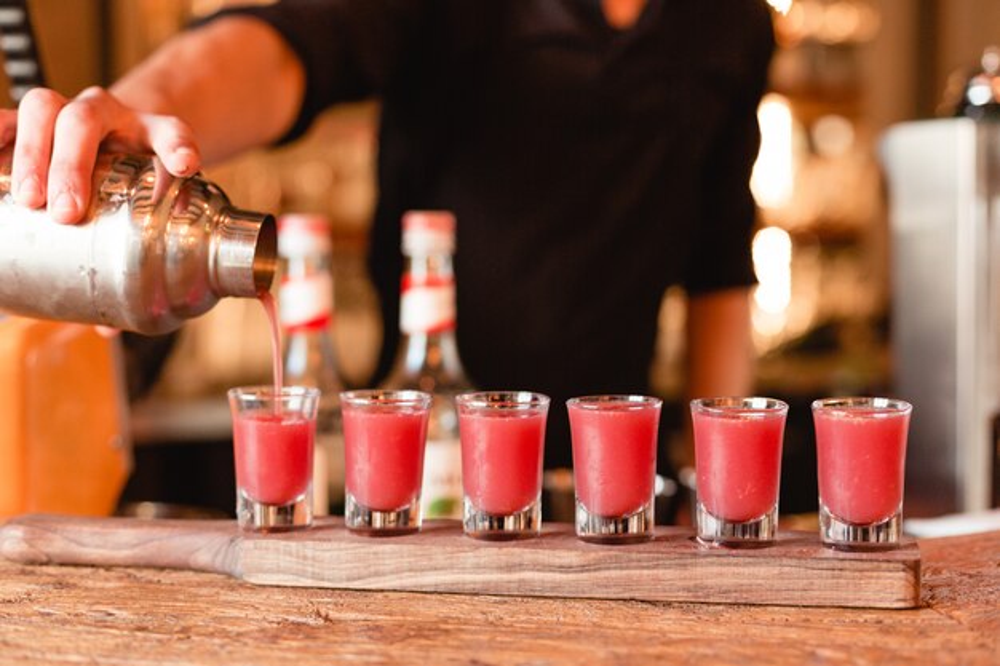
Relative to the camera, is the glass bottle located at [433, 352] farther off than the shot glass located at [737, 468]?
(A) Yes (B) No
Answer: A
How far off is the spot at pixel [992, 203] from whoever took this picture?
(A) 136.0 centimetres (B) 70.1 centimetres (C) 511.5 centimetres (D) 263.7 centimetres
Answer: A
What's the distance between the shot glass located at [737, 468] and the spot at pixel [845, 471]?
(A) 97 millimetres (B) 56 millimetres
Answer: B
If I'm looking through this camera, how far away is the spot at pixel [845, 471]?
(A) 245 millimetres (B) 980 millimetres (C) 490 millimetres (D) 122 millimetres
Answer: B
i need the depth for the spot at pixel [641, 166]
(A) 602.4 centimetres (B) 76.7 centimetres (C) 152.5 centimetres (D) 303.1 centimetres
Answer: C
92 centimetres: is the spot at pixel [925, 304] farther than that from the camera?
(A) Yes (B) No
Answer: A
